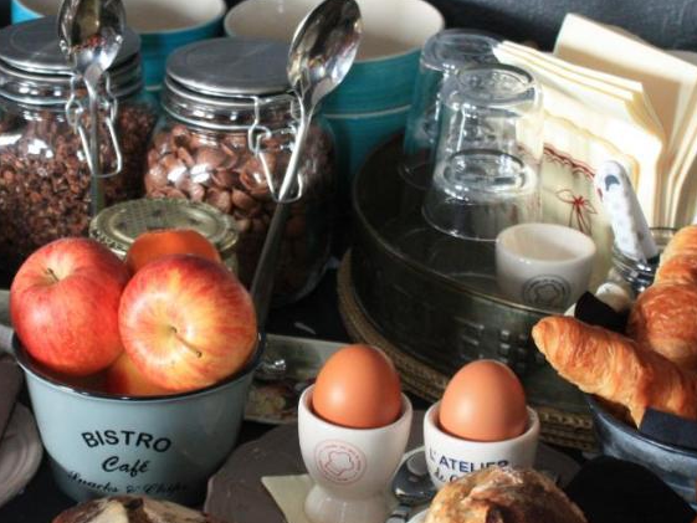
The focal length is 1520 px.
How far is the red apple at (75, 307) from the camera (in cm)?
87.3
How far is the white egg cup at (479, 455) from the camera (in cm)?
81.6
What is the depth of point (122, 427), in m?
0.887
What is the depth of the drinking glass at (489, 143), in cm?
113.0
